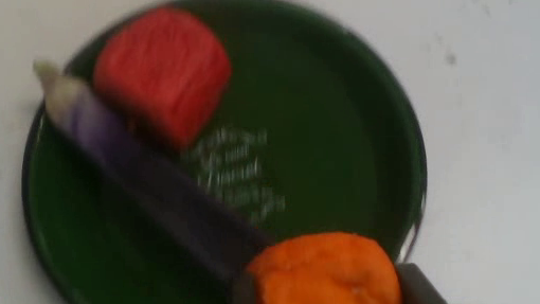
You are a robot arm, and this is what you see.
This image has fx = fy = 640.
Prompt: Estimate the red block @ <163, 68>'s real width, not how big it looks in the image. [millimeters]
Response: About 67 mm.

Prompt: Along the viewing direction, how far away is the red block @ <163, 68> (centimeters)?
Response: It's about 33.6 cm away.

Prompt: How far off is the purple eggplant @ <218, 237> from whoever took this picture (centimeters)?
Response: Looks like 33.2 cm.

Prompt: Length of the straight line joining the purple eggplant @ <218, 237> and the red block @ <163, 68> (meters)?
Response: 0.094 m or so.

